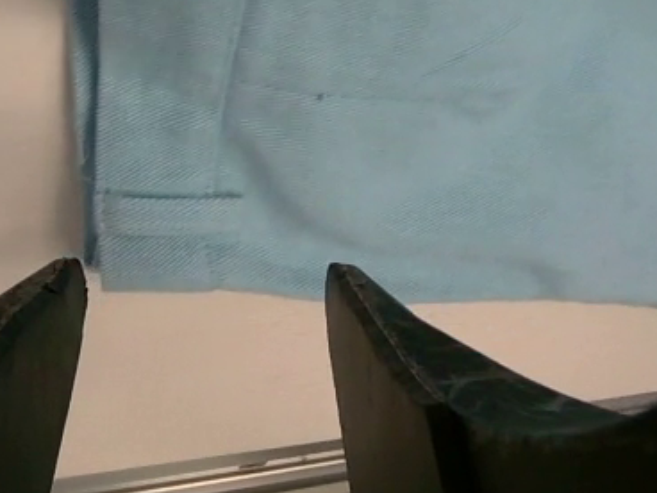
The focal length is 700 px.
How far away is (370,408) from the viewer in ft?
0.352

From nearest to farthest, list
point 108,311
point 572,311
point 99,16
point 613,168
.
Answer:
point 99,16
point 108,311
point 613,168
point 572,311

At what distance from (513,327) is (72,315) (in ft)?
0.889

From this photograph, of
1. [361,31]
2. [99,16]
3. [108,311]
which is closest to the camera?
[99,16]

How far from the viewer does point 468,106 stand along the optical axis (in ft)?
0.822

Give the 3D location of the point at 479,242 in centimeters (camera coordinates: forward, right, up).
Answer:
(29.9, 6.1, 0.2)

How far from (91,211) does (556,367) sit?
10.81 inches

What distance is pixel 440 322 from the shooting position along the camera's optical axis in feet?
1.123

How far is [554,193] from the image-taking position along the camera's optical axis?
0.990ft

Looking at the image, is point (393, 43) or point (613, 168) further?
point (613, 168)

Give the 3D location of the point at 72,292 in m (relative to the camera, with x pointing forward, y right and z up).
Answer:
(0.137, -0.052, -0.009)

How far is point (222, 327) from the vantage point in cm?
29.2

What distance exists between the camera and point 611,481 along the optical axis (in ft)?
0.157

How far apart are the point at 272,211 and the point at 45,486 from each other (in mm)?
143

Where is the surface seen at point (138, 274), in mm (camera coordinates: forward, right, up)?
(242, -67, -10)

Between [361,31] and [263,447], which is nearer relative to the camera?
[361,31]

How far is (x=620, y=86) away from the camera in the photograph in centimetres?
28.4

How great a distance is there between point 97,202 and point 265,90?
6.5cm

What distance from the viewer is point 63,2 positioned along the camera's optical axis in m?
0.194

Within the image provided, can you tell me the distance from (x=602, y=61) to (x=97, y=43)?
0.186 m

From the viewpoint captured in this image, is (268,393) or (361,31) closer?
(361,31)

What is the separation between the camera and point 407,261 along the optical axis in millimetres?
288

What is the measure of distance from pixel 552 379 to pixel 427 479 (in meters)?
0.350
